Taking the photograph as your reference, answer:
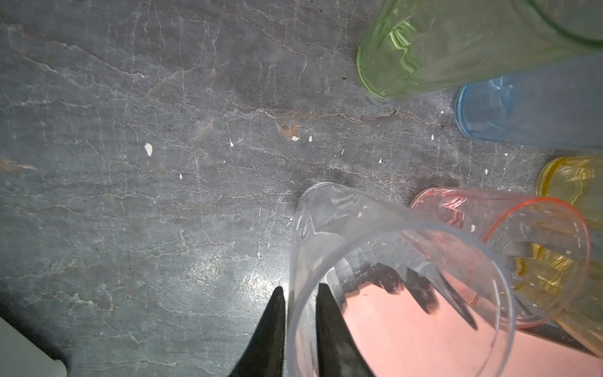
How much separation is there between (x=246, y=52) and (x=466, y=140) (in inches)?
9.04

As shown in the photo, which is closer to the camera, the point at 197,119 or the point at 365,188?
the point at 197,119

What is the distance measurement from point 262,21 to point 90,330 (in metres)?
0.312

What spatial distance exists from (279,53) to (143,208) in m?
0.179

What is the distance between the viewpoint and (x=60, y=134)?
0.584 ft

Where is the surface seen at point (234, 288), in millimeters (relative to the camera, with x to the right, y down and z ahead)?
(-67, 102, 211)

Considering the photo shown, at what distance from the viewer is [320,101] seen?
0.196 meters

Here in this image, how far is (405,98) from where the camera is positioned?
20.4cm

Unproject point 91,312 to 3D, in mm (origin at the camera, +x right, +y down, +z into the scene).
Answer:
(-199, 119, 200)

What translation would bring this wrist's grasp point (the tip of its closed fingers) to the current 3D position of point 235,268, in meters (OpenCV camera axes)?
(-0.064, 0.031, 0.115)

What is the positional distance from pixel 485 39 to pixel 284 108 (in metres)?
0.142

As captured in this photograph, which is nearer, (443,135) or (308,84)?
(308,84)

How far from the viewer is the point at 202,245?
7.97 inches

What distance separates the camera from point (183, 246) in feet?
0.658

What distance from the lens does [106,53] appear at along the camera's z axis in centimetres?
17.4

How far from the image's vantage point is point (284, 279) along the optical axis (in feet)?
0.707

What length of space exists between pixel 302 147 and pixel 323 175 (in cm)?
3.2

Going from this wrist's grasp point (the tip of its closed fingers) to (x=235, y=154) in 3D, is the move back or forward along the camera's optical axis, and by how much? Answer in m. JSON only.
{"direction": "forward", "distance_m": 0.100}

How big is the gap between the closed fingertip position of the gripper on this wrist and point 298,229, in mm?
116

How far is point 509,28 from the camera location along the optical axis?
70 millimetres

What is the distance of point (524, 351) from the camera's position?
0.847 ft

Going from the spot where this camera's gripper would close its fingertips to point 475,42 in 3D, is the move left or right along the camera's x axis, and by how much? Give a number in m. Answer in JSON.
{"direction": "right", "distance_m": 0.070}

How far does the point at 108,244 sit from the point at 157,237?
0.043 meters

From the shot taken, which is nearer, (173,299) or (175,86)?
(175,86)

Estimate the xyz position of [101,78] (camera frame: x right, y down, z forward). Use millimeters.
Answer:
(-166, -78, 176)
